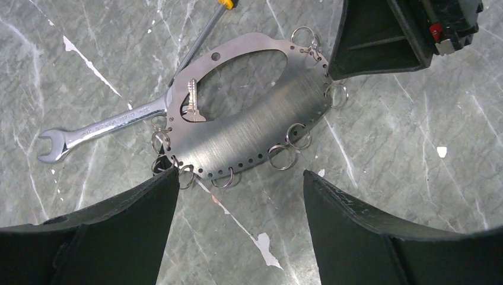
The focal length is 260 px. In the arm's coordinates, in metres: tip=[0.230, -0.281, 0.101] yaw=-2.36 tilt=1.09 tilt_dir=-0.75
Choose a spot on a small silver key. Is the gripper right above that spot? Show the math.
Small silver key: at (193, 104)
Going straight down, the gripper lands at: (251, 182)
Error right in the picture ≈ -0.054 m
Error up in the picture ≈ 0.072 m
Picture right, in the arm's axes = (cos(yaw), sin(yaw)) = (cos(-2.36), sin(-2.36)) = (-0.710, -0.704)
Picture up, in the arm's axes = (-sin(yaw), cos(yaw)) = (0.704, -0.710)
Move = error right × picture right + error up × picture up = -0.054 × (-0.710, -0.704) + 0.072 × (0.704, -0.710) = (0.089, -0.013) m
Target = tip + move = (0.230, -0.281) + (0.089, -0.013) = (0.319, -0.294) m
Distance to move = √(0.089² + (-0.013)²) = 0.090 m
Lined up (within 0.02 m)? 0.090 ≥ 0.02, so no
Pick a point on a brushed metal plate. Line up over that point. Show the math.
Brushed metal plate: at (255, 127)
Going straight down, the gripper lands at: (251, 182)
Error right in the picture ≈ 0.003 m
Error up in the picture ≈ 0.050 m
Picture right, in the arm's axes = (cos(yaw), sin(yaw)) = (cos(-2.36), sin(-2.36)) = (-0.710, -0.704)
Picture up, in the arm's axes = (-sin(yaw), cos(yaw)) = (0.704, -0.710)
Move = error right × picture right + error up × picture up = 0.003 × (-0.710, -0.704) + 0.050 × (0.704, -0.710) = (0.033, -0.038) m
Target = tip + move = (0.230, -0.281) + (0.033, -0.038) = (0.263, -0.319) m
Distance to move = √(0.033² + (-0.038)²) = 0.050 m
Already lined up (within 0.02 m)? 0.050 ≥ 0.02, so no
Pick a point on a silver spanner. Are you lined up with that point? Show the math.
Silver spanner: at (101, 127)
Going straight down, the gripper lands at: (251, 182)
Error right in the picture ≈ -0.149 m
Error up in the picture ≈ 0.052 m
Picture right, in the arm's axes = (cos(yaw), sin(yaw)) = (cos(-2.36), sin(-2.36)) = (-0.710, -0.704)
Picture up, in the arm's axes = (-sin(yaw), cos(yaw)) = (0.704, -0.710)
Move = error right × picture right + error up × picture up = -0.149 × (-0.710, -0.704) + 0.052 × (0.704, -0.710) = (0.142, 0.068) m
Target = tip + move = (0.230, -0.281) + (0.142, 0.068) = (0.372, -0.213) m
Distance to move = √(0.142² + 0.068²) = 0.157 m
Lined up (within 0.02 m)? 0.157 ≥ 0.02, so no
